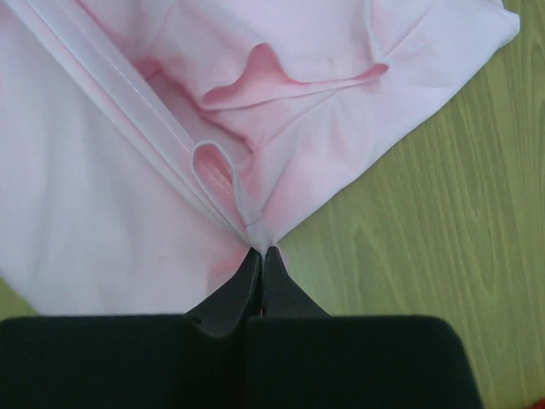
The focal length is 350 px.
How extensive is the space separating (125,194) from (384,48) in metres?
0.202

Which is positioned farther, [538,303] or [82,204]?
[538,303]

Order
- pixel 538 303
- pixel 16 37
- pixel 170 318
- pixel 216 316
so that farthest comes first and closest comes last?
pixel 538 303
pixel 16 37
pixel 216 316
pixel 170 318

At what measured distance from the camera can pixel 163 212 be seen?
8.86 inches

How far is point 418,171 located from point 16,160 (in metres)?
0.283

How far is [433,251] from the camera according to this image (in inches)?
10.58

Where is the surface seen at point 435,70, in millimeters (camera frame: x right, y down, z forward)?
(116, -95, 244)

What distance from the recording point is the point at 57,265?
242mm

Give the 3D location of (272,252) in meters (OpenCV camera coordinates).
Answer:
(0.000, 0.019, 0.138)

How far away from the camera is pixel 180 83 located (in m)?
0.226

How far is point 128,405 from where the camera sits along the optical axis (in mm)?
29

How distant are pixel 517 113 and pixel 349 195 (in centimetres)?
14.8

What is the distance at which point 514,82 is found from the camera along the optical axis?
10.33 inches

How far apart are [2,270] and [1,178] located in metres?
0.063

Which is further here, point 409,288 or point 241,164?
point 409,288

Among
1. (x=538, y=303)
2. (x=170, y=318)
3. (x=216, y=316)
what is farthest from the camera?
(x=538, y=303)

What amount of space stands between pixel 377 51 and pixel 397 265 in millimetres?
156

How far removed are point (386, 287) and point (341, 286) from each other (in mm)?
36

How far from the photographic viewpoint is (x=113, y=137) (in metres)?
0.221

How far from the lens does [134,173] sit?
224mm

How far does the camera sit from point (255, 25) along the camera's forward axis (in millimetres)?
228

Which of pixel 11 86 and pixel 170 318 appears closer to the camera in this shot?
pixel 170 318

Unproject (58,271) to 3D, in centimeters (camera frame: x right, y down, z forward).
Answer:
(-15.0, 4.7, 24.3)
